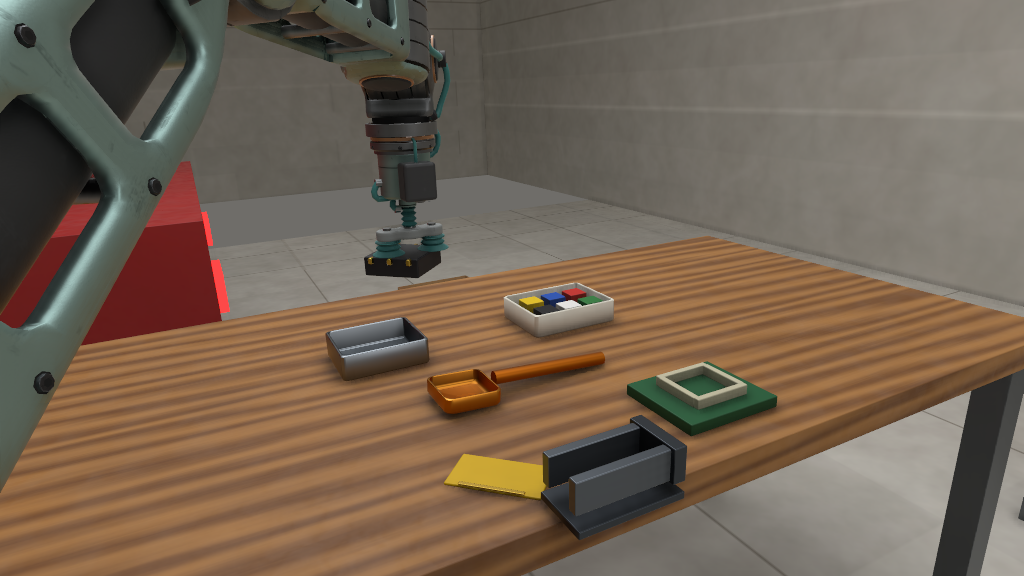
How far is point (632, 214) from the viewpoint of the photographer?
6.464 metres

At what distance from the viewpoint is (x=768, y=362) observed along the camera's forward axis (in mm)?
1038

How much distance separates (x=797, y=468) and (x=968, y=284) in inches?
99.21

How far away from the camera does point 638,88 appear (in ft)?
20.501

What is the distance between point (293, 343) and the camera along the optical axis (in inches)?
46.77

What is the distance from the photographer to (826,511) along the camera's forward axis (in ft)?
6.441

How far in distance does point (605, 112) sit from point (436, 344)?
6095 millimetres

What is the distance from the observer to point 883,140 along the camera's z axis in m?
4.147

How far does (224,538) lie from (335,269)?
432.4 cm

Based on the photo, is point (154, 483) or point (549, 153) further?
point (549, 153)

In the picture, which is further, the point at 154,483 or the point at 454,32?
the point at 454,32

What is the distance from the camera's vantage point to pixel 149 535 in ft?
2.228

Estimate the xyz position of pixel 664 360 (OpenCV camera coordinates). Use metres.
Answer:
(0.257, 0.122, 1.059)

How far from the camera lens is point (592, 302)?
1220 mm

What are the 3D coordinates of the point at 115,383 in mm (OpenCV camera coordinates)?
(-661, 159, 1047)

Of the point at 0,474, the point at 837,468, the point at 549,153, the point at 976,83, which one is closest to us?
the point at 0,474

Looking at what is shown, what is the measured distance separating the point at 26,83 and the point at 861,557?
6.952 feet

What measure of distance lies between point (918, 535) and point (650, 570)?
818 mm

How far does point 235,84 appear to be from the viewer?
7.866 m

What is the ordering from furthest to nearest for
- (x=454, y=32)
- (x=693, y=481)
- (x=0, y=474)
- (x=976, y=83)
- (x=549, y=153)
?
(x=454, y=32) → (x=549, y=153) → (x=976, y=83) → (x=693, y=481) → (x=0, y=474)

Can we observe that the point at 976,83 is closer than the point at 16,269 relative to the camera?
No

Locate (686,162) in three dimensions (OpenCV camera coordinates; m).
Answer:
(1.619, -1.164, 5.822)

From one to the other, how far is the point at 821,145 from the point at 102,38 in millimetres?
5056
